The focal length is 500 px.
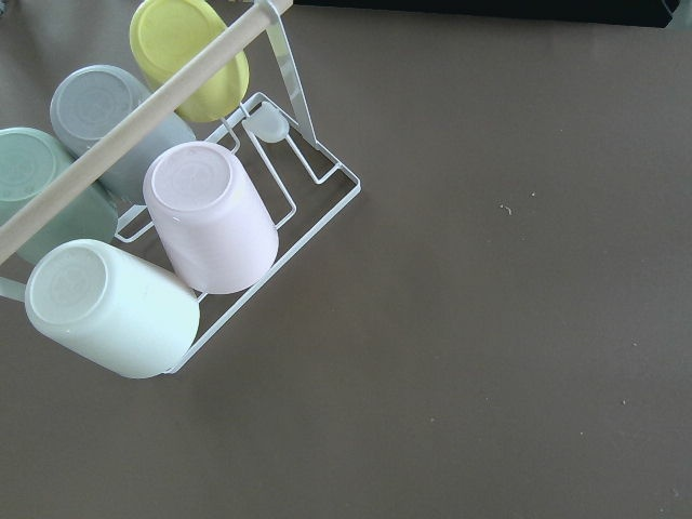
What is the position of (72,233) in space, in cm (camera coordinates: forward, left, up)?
(32.6, 17.7, 1.9)

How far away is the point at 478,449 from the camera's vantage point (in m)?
0.385

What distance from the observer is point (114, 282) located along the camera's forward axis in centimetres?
26.5

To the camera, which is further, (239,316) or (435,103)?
(435,103)

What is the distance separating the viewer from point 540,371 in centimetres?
39.7

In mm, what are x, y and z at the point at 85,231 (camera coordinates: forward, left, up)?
(335, 173, 20)

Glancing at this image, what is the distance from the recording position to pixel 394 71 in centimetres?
46.7

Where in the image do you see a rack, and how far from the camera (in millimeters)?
[162, 94], 276 millimeters

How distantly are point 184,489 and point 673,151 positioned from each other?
19.39 inches

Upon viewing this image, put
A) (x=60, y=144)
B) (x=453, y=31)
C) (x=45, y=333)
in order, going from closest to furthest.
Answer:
(x=45, y=333)
(x=60, y=144)
(x=453, y=31)

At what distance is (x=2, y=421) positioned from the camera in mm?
409

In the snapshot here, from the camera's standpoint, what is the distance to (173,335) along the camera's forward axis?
310mm

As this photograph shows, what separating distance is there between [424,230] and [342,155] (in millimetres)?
101

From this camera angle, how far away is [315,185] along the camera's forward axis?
17.41 inches

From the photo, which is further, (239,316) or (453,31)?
(453,31)

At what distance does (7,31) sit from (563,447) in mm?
639

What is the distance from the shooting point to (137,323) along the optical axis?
281 mm

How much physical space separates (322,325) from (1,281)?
0.732ft
